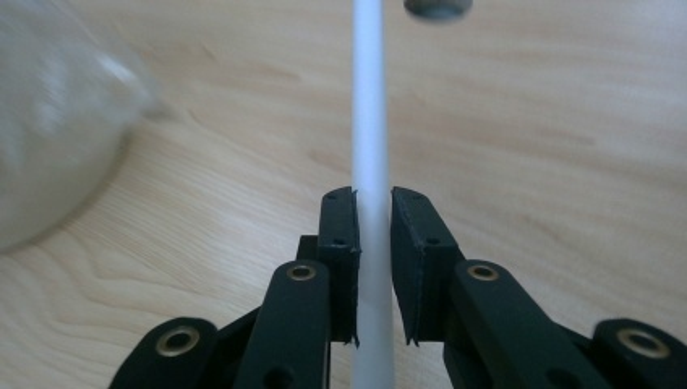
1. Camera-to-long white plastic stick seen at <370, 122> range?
Approx. 104 millimeters.
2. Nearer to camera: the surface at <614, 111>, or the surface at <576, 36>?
The surface at <614, 111>.
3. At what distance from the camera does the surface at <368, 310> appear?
Approx. 88 millimeters.
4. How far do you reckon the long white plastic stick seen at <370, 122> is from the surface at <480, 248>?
Approx. 92 millimeters.
